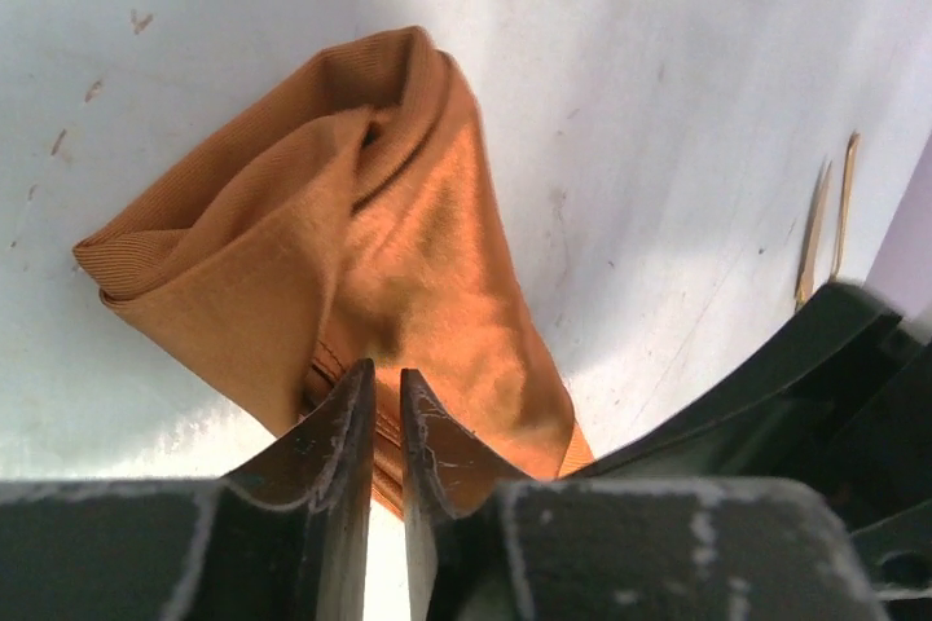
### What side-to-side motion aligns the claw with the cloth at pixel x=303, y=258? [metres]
0.016 m to the left

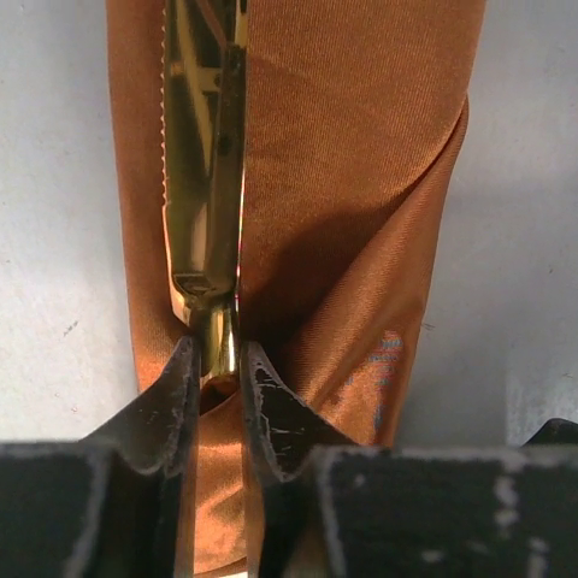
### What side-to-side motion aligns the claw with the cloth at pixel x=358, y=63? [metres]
0.033 m to the right

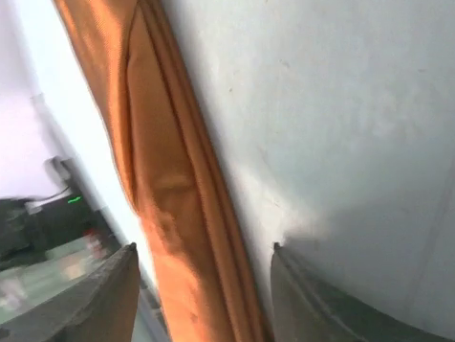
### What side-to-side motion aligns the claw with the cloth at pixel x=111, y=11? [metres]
0.034 m to the left

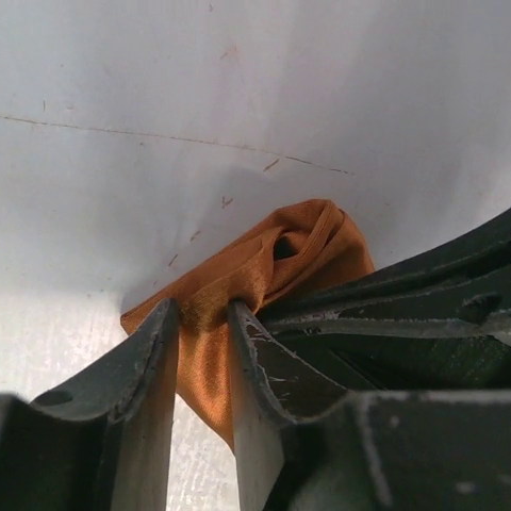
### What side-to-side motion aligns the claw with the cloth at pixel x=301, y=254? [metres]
0.033 m to the right

